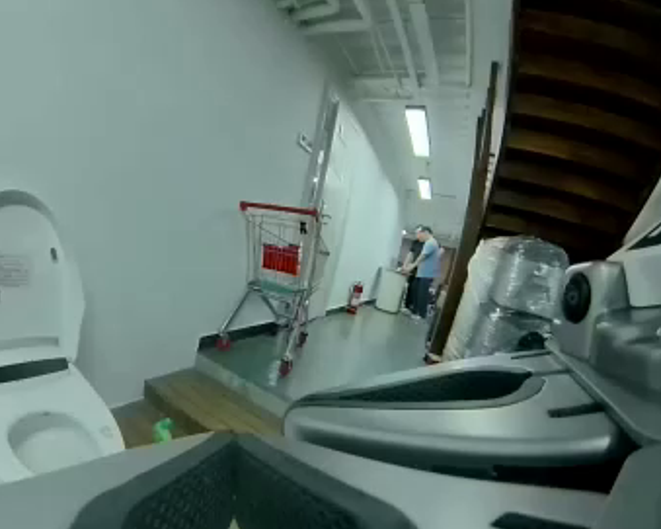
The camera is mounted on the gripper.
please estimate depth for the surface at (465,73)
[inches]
Approximately 100 in.
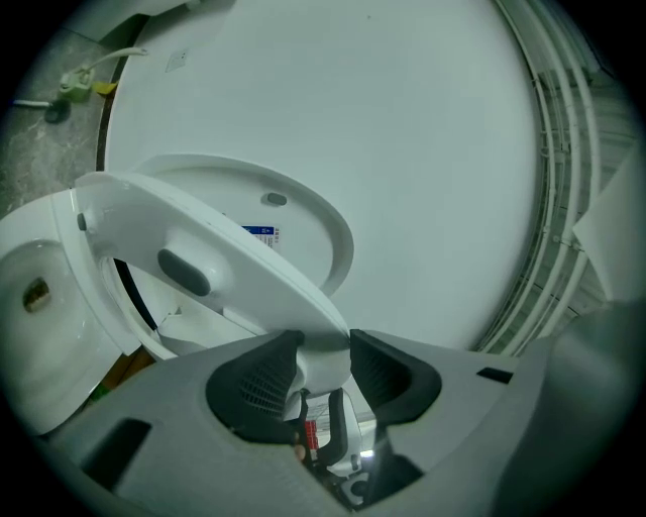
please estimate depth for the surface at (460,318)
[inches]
Approximately 36 in.
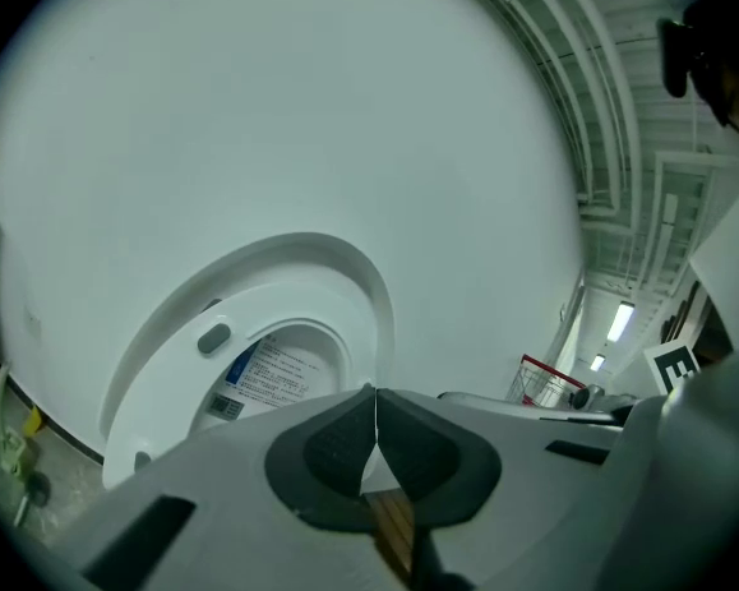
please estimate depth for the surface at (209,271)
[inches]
Approximately 7 in.
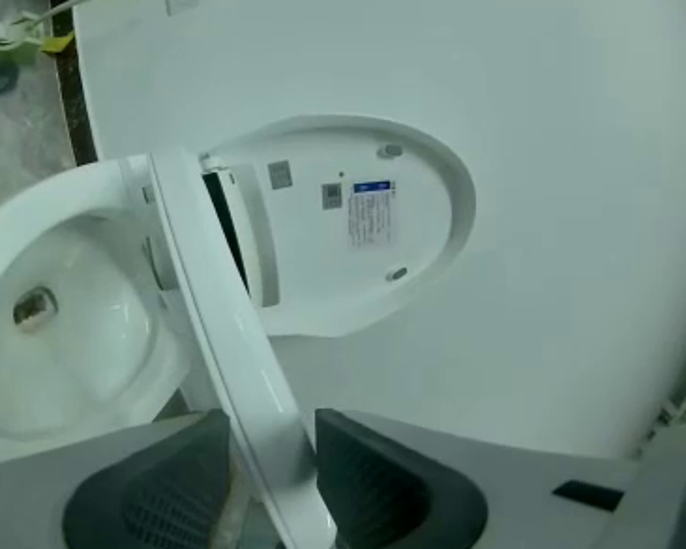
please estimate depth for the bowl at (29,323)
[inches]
Approximately 12 in.
